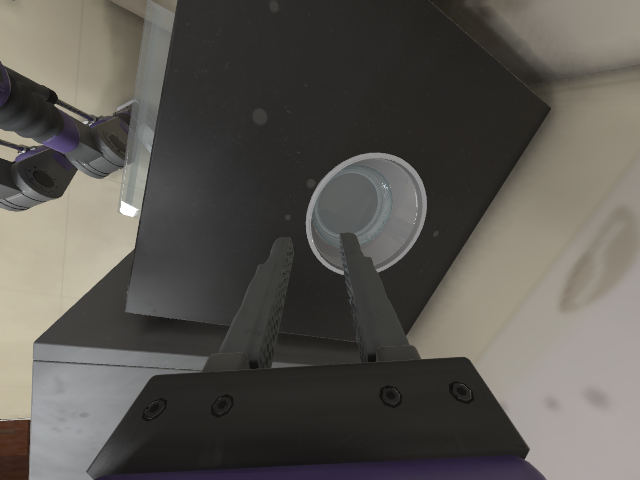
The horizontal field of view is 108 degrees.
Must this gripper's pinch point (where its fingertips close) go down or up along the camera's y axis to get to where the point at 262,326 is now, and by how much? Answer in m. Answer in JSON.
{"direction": "down", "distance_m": 0.028}

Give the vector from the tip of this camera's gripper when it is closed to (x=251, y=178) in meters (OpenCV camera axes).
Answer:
(-0.065, -0.065, 0.063)

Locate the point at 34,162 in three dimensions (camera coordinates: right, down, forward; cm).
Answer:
(-69.4, -18.8, 56.9)

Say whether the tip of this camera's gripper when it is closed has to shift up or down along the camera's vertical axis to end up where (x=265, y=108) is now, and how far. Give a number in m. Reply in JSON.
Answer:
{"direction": "up", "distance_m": 0.122}

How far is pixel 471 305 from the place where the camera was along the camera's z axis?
307mm

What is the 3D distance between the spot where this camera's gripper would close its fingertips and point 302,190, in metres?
0.099

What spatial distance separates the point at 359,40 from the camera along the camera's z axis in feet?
0.681

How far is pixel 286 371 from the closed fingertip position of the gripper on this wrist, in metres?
0.114

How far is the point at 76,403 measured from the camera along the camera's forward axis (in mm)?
262

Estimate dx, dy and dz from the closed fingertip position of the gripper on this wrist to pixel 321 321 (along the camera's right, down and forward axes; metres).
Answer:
(0.005, 0.110, 0.161)

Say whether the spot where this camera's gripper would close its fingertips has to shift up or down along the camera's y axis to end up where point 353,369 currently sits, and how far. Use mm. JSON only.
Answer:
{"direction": "down", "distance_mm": 28}

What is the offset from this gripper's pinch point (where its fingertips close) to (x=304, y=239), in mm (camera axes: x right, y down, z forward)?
(-15, -5, 104)

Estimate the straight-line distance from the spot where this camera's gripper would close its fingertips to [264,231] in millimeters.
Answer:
106

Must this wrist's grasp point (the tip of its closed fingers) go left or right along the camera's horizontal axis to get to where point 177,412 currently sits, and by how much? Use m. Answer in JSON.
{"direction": "left", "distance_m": 0.028}

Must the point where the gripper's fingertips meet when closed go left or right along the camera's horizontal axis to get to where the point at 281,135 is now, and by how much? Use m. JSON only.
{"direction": "left", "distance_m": 0.034}

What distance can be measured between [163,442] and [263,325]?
0.044 metres

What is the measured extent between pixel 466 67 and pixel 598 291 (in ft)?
0.806

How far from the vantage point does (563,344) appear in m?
0.221

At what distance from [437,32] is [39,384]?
0.529m

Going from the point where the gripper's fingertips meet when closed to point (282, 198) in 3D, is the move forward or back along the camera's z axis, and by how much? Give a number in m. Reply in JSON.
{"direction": "forward", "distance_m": 0.079}
